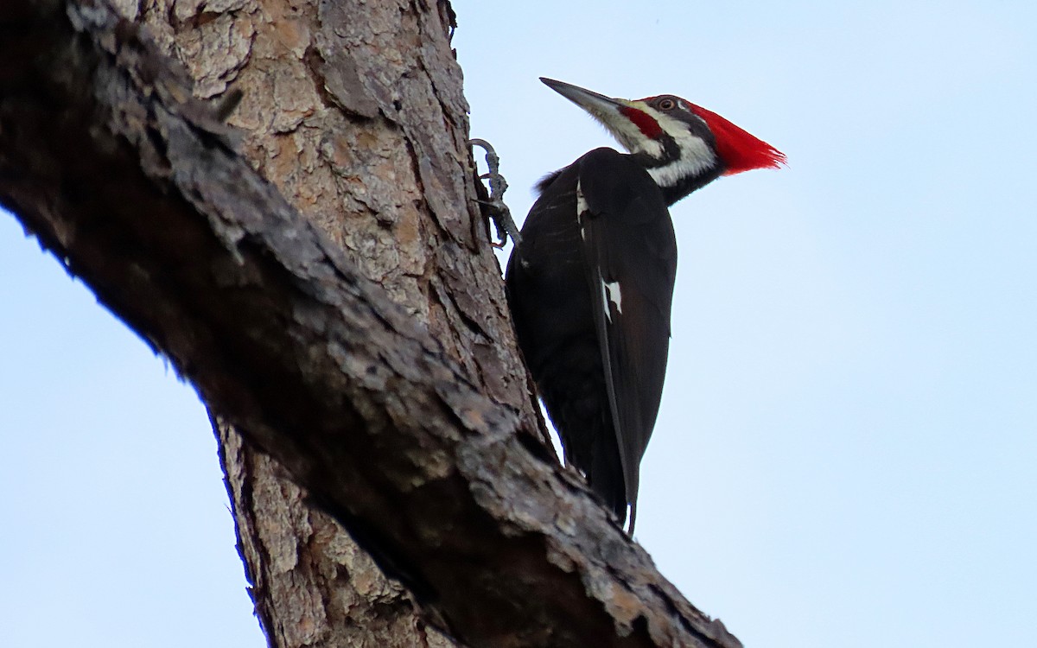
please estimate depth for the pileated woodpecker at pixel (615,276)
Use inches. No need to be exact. I'd say 48 inches.
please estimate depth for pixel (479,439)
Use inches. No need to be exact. I'd say 31 inches.
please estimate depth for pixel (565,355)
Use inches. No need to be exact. I'd say 48 inches.
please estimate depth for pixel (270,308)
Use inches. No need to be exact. I'd say 30 inches.
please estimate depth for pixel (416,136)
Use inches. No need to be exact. I'd say 41 inches.
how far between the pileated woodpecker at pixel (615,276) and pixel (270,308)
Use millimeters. Around 503 millimeters.
